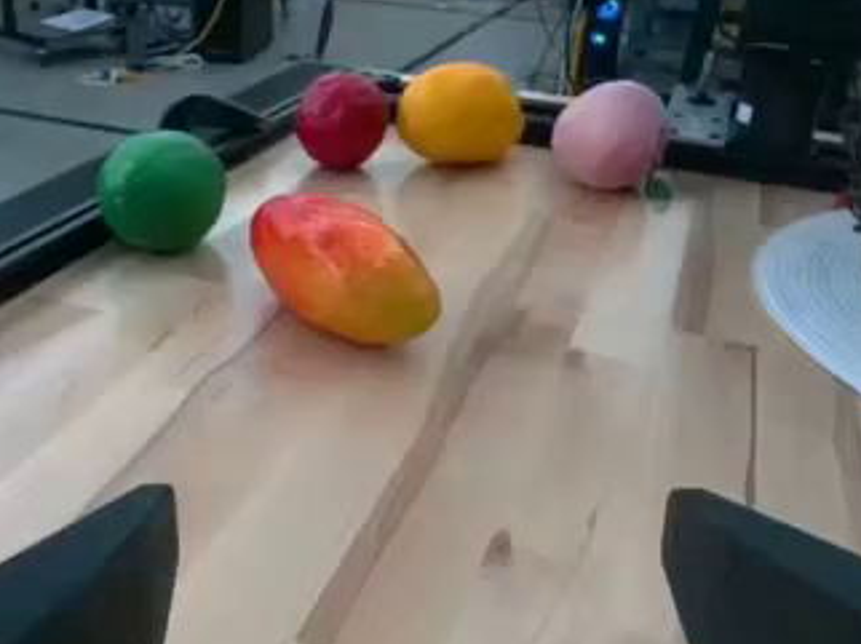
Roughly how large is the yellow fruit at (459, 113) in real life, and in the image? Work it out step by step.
Actual span ~ 8.9 cm
Edges: (399, 113), (520, 113)
Span in the image = 520 - 399 = 121 px
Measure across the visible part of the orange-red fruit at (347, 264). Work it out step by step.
Actual span ~ 6.0 cm
Edges: (297, 315), (386, 227)
Span in the image = sqrt((386 - 297)**2 + (315 - 227)**2) = 125 px
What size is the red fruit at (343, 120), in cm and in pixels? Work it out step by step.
Actual span ~ 6.7 cm
Edges: (343, 73), (343, 169)
Span in the image = 169 - 73 = 96 px
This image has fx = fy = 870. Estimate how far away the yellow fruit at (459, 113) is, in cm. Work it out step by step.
Depth = focal length * actual span / span in the image = 870 * 8.9 / 121 = 64.0 cm
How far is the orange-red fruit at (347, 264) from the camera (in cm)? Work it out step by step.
Depth = focal length * actual span / span in the image = 870 * 6.0 / 125 = 41.8 cm
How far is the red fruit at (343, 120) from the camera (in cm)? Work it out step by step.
Depth = focal length * actual span / span in the image = 870 * 6.7 / 96 = 60.7 cm
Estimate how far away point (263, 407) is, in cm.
37.9
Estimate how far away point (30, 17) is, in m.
3.785
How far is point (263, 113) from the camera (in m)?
0.654
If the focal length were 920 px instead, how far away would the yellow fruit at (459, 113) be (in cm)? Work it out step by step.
Depth = focal length * actual span / span in the image = 920 * 8.9 / 121 = 67.7 cm
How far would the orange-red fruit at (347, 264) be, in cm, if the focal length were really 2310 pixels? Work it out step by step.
Depth = focal length * actual span / span in the image = 2310 * 6.0 / 125 = 110.9 cm
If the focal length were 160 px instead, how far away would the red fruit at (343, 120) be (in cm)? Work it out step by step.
Depth = focal length * actual span / span in the image = 160 * 6.7 / 96 = 11.2 cm
